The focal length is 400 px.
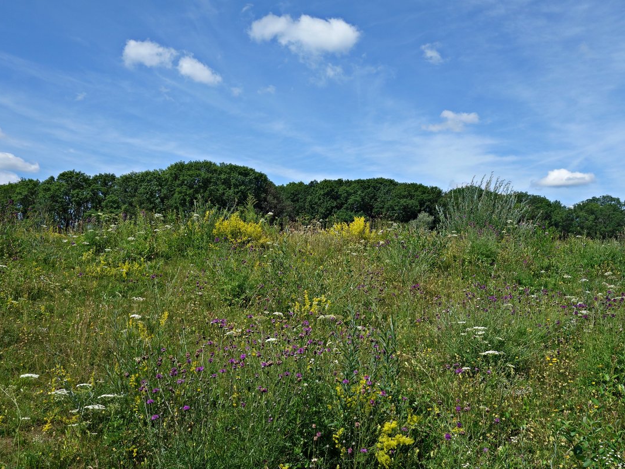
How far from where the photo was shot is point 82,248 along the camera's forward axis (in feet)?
25.0

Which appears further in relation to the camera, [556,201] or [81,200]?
[556,201]

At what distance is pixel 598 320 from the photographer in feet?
15.4

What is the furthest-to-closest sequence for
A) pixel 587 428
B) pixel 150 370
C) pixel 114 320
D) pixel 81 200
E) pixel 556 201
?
1. pixel 556 201
2. pixel 81 200
3. pixel 114 320
4. pixel 150 370
5. pixel 587 428

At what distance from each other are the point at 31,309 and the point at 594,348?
643cm

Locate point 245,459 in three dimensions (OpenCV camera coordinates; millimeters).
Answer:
(-350, 1185, 2121)

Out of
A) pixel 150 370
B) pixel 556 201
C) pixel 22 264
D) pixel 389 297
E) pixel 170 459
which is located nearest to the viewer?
pixel 170 459

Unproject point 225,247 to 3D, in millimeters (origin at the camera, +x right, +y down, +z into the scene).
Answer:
(-1562, 237, 7236)

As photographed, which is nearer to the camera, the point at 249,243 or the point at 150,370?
the point at 150,370

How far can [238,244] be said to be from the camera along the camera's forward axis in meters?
8.13

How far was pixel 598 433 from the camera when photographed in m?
2.77

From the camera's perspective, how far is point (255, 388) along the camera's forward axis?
8.23 feet

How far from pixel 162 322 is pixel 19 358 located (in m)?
1.76

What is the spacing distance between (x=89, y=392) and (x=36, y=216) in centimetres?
852

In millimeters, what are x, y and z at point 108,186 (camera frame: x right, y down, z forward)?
(-15338, -3592, 30564)

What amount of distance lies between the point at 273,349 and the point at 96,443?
1.34 metres

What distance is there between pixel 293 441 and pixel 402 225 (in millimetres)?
7609

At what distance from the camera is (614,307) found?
5087mm

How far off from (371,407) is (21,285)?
18.1 ft

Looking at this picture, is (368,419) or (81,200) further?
(81,200)

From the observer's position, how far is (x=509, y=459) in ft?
8.34

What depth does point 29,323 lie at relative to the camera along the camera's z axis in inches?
189

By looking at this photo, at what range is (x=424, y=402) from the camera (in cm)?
310
